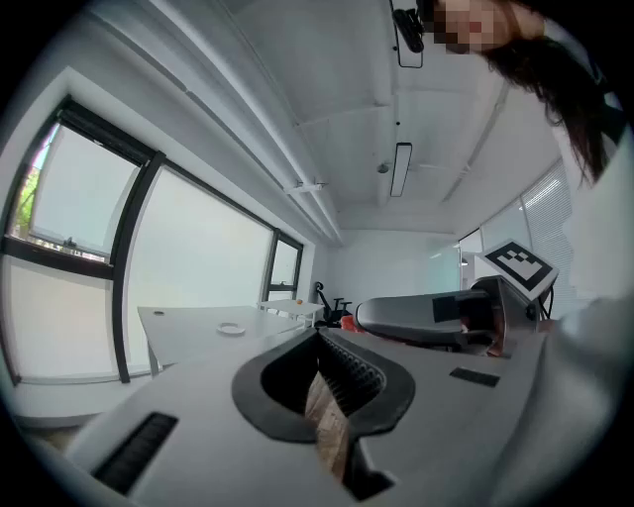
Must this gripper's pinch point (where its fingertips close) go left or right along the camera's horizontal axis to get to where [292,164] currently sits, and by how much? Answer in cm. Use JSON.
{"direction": "left", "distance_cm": 19.8}

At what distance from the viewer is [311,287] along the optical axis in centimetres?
275.4

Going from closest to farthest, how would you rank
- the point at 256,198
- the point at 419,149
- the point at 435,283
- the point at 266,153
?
the point at 266,153 → the point at 256,198 → the point at 419,149 → the point at 435,283

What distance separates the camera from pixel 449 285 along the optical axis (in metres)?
2.617

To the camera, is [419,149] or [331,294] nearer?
[419,149]

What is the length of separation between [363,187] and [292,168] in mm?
2300

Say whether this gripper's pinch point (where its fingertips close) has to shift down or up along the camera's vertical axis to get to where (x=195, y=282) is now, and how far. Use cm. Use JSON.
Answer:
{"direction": "down", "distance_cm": 20.1}

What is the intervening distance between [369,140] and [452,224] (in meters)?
2.857

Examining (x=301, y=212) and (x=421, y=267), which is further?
(x=421, y=267)

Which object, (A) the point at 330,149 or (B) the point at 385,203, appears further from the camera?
(B) the point at 385,203

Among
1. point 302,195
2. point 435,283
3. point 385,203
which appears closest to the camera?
point 302,195

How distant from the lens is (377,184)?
2875 millimetres

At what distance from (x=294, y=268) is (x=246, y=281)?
1.124 metres

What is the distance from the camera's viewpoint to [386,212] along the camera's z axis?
3427 millimetres

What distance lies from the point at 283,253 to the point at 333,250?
1540 millimetres

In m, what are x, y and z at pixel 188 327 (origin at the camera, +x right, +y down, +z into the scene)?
(-0.589, 0.339, 0.526)

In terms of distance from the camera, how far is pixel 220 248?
1.351 meters

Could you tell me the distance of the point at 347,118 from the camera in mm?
1596

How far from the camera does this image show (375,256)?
3.268 m

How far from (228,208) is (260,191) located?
38.7 cm

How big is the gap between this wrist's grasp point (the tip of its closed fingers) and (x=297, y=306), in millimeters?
1686

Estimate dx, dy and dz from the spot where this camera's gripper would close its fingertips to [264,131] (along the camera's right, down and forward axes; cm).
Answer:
(-37.1, -92.8, 74.4)

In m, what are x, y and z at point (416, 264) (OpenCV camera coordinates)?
(2.225, 0.237, 2.956)

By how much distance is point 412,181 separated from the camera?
259.2cm

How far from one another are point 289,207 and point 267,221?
1.105 ft

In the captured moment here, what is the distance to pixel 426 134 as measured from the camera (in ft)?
5.036

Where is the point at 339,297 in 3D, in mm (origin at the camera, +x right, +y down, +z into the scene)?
(523, 988, 3301)
